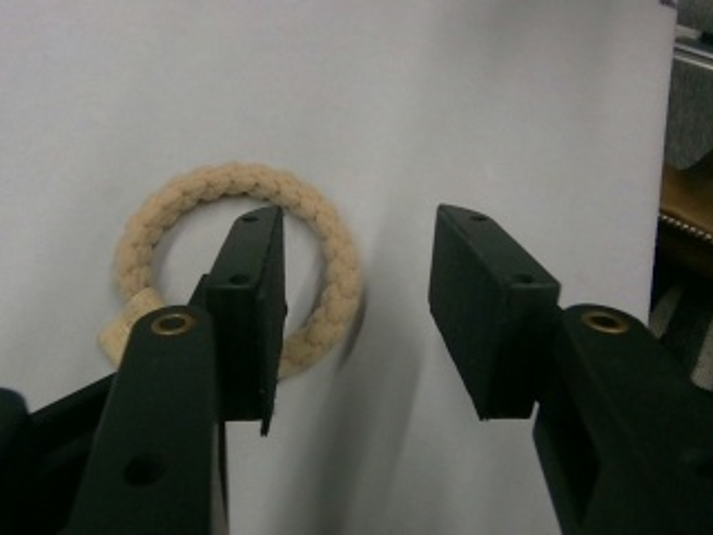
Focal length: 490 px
Check: pixel <593, 79> nearer than 10 in to camera?
Answer: yep
I want to know how far pixel <386, 92> is from pixel <593, 79>.
Answer: A string stretched from pixel <386, 92> to pixel <593, 79> would measure 2.6 in.
How far off is pixel <386, 92> from whoever took this picture?
Answer: Seen from the camera, pixel <386, 92> lies at a depth of 5.7 in.
Report the depth value at pixel <145, 128>.
Answer: Relative to the camera, pixel <145, 128> sits at a depth of 5.2 in.
Is distance camera to pixel <250, 244> smaller than 6 in?
Answer: yep
